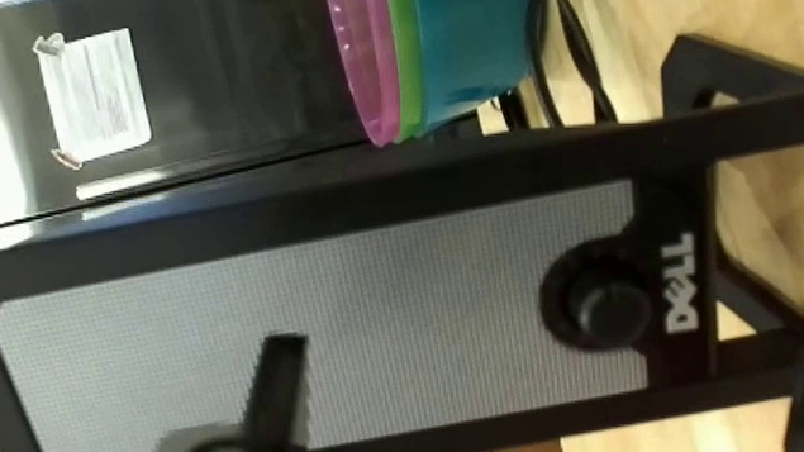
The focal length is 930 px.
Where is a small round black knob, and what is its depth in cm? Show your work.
Position in the image: (608, 300)
Edge pixels: (569, 308), (652, 308)
Apparent size = 652 - 569 = 83 px
Physical size: about 1.5 cm
Depth = focal length * physical size / apparent size = 930 * 1.5 / 83 = 16.8 cm
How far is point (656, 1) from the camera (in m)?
0.244
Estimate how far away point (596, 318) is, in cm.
17.0
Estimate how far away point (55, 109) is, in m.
2.132
